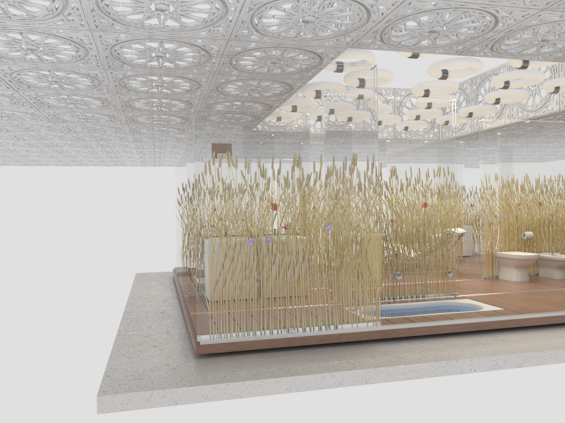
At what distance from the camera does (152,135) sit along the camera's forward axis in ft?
34.3

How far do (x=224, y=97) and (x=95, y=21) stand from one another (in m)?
1.24

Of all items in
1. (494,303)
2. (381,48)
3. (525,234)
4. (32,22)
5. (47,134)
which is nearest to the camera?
(32,22)

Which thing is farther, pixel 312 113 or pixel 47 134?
pixel 47 134

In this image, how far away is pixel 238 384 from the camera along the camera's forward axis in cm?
393

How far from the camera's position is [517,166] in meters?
8.28

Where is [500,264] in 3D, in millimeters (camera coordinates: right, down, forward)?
(3549, 870, 8164)

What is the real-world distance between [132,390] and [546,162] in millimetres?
7571

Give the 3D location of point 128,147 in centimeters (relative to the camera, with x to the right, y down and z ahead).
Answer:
(-382, -159, 1244)

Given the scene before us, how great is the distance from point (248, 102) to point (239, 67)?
0.33 m

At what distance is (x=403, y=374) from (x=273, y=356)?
117 centimetres

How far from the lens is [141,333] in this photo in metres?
5.55

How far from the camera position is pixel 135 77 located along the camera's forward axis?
598cm

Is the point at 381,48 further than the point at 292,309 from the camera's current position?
Yes

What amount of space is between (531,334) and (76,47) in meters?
5.44

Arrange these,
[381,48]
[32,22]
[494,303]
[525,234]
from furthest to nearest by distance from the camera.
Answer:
1. [525,234]
2. [494,303]
3. [381,48]
4. [32,22]

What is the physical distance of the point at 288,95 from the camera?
4732 millimetres

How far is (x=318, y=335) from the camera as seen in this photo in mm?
4818

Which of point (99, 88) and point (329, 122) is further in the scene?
point (99, 88)

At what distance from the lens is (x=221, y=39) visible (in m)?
4.70

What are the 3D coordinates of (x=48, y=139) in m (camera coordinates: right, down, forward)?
(-5.06, -1.56, 10.84)

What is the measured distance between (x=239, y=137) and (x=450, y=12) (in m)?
2.09

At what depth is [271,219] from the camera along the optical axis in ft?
15.4
